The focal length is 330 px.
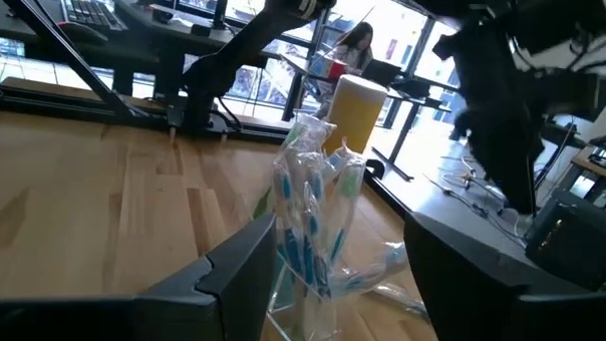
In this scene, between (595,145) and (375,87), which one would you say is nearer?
(375,87)

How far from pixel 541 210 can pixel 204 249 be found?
10.438ft

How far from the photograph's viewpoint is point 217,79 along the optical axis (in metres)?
0.661

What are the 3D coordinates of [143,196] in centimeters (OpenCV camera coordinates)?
(-22.6, 3.6, 47.2)

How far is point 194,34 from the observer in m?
0.971

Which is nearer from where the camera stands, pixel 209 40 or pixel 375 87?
pixel 375 87

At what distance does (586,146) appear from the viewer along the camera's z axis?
283.4cm

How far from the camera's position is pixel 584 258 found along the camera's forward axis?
2.159 m

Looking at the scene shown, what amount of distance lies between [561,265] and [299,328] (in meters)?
2.757

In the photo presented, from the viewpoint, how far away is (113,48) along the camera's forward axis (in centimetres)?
87.3

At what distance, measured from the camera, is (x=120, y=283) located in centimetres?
33.1

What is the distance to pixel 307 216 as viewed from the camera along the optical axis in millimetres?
294

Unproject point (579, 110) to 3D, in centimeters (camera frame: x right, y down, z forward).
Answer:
(25.9, -5.6, 29.1)

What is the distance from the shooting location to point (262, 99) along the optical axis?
3.419 m

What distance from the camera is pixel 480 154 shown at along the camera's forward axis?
0.314 meters

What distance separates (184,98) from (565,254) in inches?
108.42

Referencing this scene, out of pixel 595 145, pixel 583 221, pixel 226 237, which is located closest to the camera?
pixel 226 237

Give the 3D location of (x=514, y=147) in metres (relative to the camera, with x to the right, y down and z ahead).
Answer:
(0.197, -0.021, 0.293)

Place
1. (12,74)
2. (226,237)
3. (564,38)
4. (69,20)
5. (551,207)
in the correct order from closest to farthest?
1. (564,38)
2. (226,237)
3. (12,74)
4. (69,20)
5. (551,207)

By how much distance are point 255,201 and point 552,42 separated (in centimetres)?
44.0

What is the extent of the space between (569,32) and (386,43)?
151.39 inches

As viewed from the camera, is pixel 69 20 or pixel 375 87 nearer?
pixel 375 87

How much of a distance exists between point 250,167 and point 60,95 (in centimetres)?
38.9
